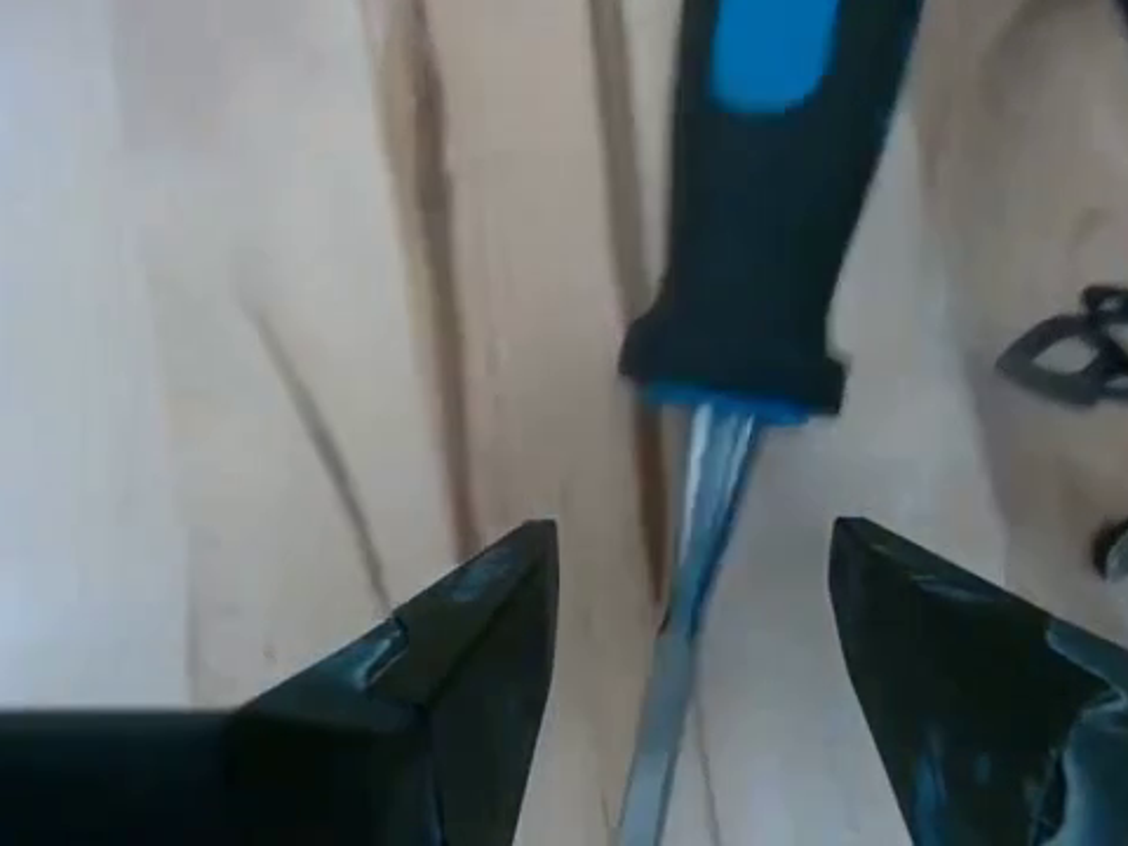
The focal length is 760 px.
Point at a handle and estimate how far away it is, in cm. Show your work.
Pixel: (793, 62)
Edge pixels: (672, 178), (859, 212)
Size in pixels = √((859 - 672)² + (212 - 178)²) = 190 px
True size ≈ 2.5 cm
Distance = focal length · true size / size in pixels = 760 · 2.5 / 190 = 10.0 cm
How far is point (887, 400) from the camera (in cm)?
12.4
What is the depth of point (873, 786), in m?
0.122
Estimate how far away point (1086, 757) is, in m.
0.059
